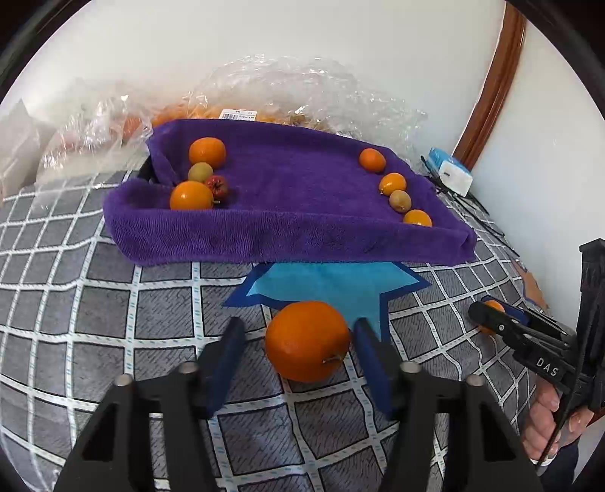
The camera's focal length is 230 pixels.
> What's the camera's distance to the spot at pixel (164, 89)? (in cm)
It's roughly 28.5 cm from the lens.
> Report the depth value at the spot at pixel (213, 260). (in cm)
Estimated at 14.5 cm.
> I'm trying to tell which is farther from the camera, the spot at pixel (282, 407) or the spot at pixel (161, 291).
The farther one is the spot at pixel (161, 291).
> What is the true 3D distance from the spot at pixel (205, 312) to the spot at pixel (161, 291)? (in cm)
3.3 cm or so.
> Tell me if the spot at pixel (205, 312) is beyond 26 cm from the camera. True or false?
false
